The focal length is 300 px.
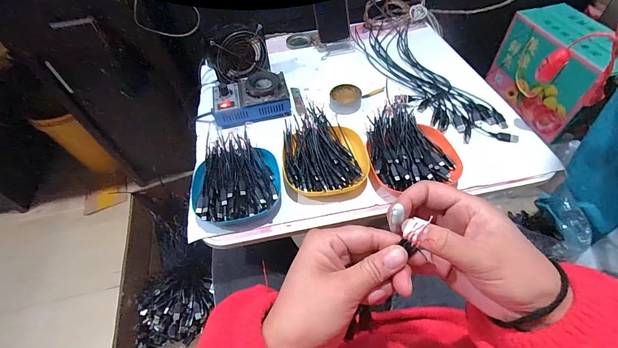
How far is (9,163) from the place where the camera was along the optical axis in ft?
3.457

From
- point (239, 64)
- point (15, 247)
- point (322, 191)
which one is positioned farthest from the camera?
point (15, 247)

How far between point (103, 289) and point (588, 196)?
1.579 m

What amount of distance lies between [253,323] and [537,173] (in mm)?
483

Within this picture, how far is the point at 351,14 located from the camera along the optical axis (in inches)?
30.76

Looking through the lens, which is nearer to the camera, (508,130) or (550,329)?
(550,329)

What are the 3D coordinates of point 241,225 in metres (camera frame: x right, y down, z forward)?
(-0.101, 0.076, 0.451)

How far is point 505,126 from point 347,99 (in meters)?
0.288

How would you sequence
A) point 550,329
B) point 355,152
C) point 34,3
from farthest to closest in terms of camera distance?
point 34,3 > point 355,152 > point 550,329

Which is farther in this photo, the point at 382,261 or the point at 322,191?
the point at 322,191

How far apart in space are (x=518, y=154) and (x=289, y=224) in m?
0.392

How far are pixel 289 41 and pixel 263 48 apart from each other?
0.142m

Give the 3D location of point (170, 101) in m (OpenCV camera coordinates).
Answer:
(-0.550, -0.288, 1.208)

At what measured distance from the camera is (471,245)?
0.708 ft

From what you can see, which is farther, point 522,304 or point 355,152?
point 355,152

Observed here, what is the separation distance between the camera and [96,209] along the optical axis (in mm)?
1169

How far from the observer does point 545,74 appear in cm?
47.1

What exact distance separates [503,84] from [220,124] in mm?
904

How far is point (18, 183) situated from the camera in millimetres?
1112

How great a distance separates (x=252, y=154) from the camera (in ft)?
1.678

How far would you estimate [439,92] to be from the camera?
0.596 metres

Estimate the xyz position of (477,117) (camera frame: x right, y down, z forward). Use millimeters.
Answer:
(310, -103, 557)

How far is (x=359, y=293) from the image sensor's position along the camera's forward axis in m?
0.216
